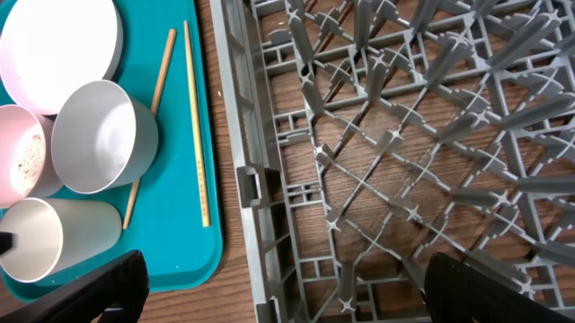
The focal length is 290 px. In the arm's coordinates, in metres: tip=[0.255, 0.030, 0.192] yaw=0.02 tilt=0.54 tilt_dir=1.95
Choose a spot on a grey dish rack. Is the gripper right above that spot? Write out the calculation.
Grey dish rack: at (530, 63)
Where the gripper would land: (326, 212)
Gap right in the picture ≈ 0.174 m
Gap up in the picture ≈ 0.130 m
Picture right, in the arm's axes = (cos(yaw), sin(yaw)) = (cos(0.02), sin(0.02)) = (1.000, 0.020)
Picture up, in the arm's axes = (-sin(yaw), cos(yaw)) = (-0.020, 1.000)
Move = gap right × picture right + gap up × picture up = 0.174 × (1.000, 0.020) + 0.130 × (-0.020, 1.000) = (0.171, 0.133) m
Target = tip + move = (0.255, 0.030) + (0.171, 0.133) = (0.426, 0.163) m
Distance to move = √(0.171² + 0.133²) = 0.217 m
Lined up (within 0.02 m)? 0.217 ≥ 0.02, so no
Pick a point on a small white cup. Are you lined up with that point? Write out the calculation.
Small white cup: at (65, 229)
Where the gripper would land: (326, 212)
Gap right in the picture ≈ -0.228 m
Gap up in the picture ≈ -0.014 m
Picture right, in the arm's axes = (cos(yaw), sin(yaw)) = (cos(0.02), sin(0.02)) = (1.000, 0.020)
Picture up, in the arm's axes = (-sin(yaw), cos(yaw)) = (-0.020, 1.000)
Move = gap right × picture right + gap up × picture up = -0.228 × (1.000, 0.020) + (-0.014) × (-0.020, 1.000) = (-0.228, -0.019) m
Target = tip + move = (0.255, 0.030) + (-0.228, -0.019) = (0.027, 0.011) m
Distance to move = √((-0.228)² + (-0.019)²) = 0.229 m
Lined up (within 0.02 m)? 0.229 ≥ 0.02, so no
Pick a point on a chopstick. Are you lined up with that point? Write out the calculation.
Chopstick: at (171, 41)
Where the gripper would land: (326, 212)
Gap right in the picture ≈ -0.181 m
Gap up in the picture ≈ 0.193 m
Picture right, in the arm's axes = (cos(yaw), sin(yaw)) = (cos(0.02), sin(0.02)) = (1.000, 0.020)
Picture up, in the arm's axes = (-sin(yaw), cos(yaw)) = (-0.020, 1.000)
Move = gap right × picture right + gap up × picture up = -0.181 × (1.000, 0.020) + 0.193 × (-0.020, 1.000) = (-0.185, 0.189) m
Target = tip + move = (0.255, 0.030) + (-0.185, 0.189) = (0.070, 0.219) m
Distance to move = √((-0.185)² + 0.189²) = 0.264 m
Lined up (within 0.02 m)? 0.264 ≥ 0.02, so no
